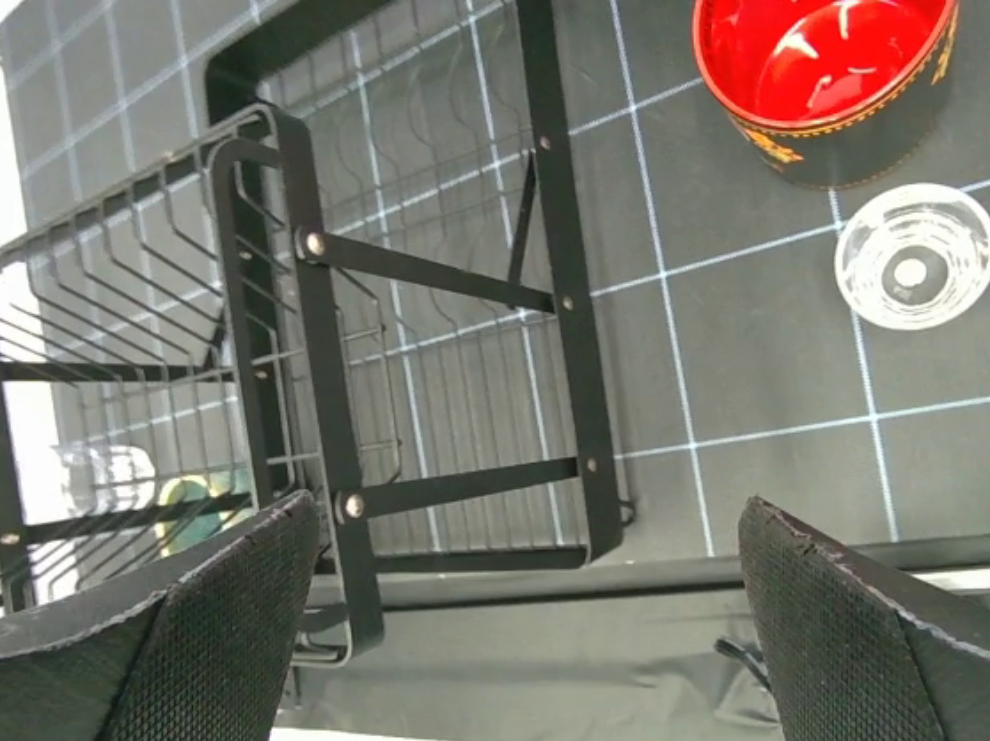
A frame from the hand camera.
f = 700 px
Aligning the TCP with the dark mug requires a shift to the right.
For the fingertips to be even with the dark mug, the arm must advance twelve inches.
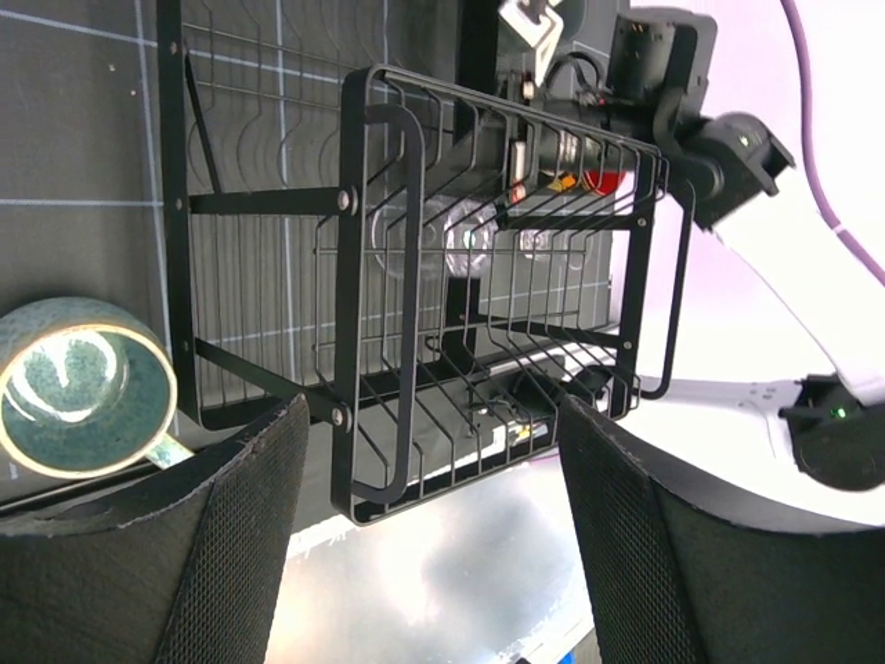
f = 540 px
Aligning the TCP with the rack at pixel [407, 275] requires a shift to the left.
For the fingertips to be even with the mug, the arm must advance five inches.
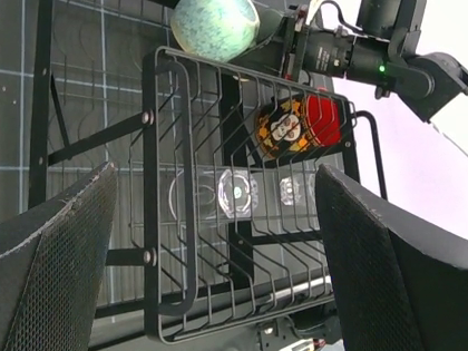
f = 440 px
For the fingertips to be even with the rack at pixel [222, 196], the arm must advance seven inches.
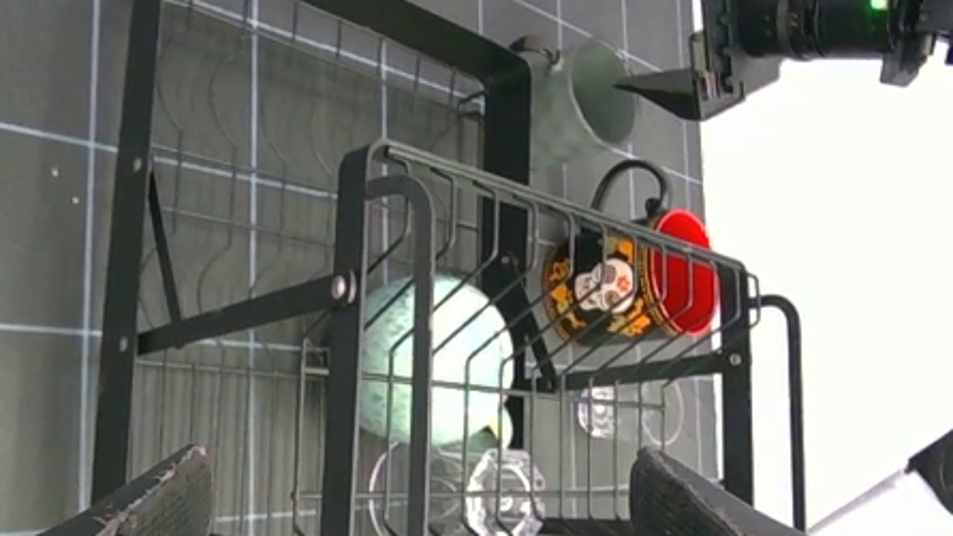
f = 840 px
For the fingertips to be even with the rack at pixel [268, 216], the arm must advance fourteen inches.
